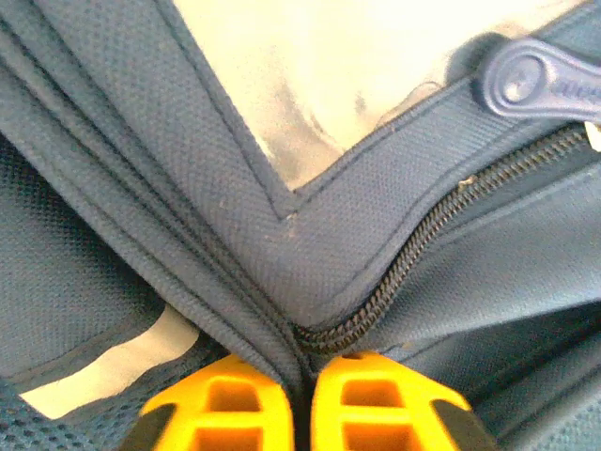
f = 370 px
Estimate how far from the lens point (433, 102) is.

0.075 m

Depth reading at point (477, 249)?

0.087 m

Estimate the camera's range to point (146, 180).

0.066 m

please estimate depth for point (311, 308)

0.077 m

